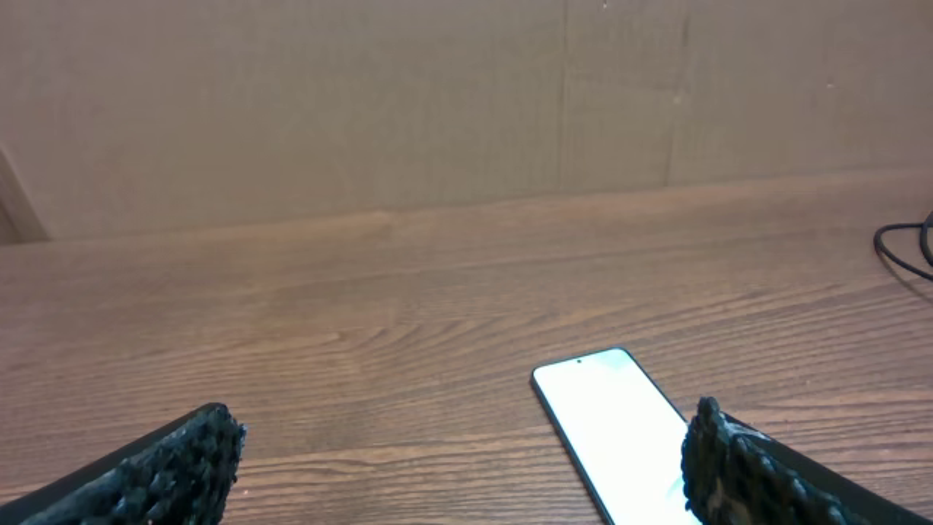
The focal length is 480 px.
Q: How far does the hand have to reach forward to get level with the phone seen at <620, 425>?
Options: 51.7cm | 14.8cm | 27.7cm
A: 14.8cm
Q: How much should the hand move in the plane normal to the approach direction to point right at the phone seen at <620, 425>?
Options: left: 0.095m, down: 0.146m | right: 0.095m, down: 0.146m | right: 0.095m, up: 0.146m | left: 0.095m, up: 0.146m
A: right: 0.095m, down: 0.146m
